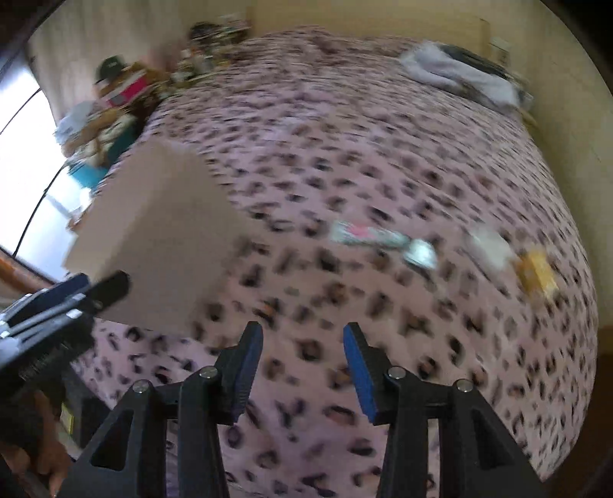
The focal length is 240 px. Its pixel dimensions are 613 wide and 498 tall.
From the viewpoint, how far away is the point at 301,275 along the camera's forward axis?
0.33 metres

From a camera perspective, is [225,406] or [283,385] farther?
[283,385]

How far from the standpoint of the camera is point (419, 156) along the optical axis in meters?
0.40

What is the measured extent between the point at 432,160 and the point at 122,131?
1271mm

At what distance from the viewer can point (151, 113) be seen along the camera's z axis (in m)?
0.99

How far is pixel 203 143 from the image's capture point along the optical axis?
518 mm

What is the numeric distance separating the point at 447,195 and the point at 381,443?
41.6 cm

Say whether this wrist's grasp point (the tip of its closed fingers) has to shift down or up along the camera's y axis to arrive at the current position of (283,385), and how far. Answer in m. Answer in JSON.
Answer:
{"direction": "down", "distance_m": 0.120}

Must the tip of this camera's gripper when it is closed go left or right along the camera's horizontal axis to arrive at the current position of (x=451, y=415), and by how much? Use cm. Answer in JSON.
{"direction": "right", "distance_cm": 4.9}

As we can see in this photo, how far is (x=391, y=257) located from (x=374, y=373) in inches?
10.43

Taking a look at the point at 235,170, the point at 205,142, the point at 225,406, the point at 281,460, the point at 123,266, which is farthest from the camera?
the point at 205,142

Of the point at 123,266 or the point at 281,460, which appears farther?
the point at 281,460

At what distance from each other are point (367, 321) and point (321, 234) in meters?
0.14

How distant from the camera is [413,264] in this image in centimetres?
30.9

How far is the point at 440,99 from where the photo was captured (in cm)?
56.0

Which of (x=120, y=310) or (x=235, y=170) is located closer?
(x=120, y=310)

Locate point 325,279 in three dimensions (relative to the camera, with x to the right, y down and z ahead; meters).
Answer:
(0.032, 0.020, 0.318)

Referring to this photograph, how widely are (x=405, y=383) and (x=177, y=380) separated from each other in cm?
33.3

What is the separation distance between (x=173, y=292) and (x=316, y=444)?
0.26m

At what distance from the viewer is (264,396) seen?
10.70 inches

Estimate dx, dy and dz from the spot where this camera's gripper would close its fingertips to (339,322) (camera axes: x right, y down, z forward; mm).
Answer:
(48, 39, 170)

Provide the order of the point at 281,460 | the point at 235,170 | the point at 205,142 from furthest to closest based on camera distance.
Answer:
the point at 205,142, the point at 235,170, the point at 281,460

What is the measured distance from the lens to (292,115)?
0.52 metres

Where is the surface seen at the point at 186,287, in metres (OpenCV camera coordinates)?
(-0.151, 0.030, 0.282)

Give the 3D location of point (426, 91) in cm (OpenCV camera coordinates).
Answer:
(45.0, -62.5, 58.7)

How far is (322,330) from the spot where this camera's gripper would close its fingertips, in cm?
18.1

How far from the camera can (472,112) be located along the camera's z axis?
0.51 m
